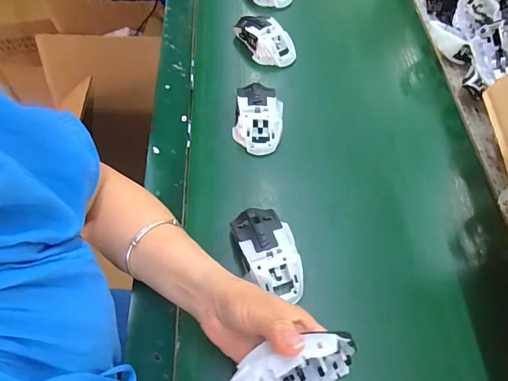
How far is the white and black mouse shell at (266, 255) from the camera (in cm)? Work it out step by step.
Edges: (256, 207), (289, 302)
Actual span: about 11.0 cm
Span in pixels = sqrt((289 - 256)^2 + (302 - 207)^2) = 101 px
Focal length: about 380 px
Depth = focal length * actual span / span in pixels = 380 * 11.0 / 101 = 41.4 cm
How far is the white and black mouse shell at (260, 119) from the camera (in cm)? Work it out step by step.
Edges: (257, 82), (257, 156)
Actual span: about 10.0 cm
Span in pixels = 156 - 82 = 74 px
Depth = focal length * actual span / span in pixels = 380 * 10.0 / 74 = 51.4 cm
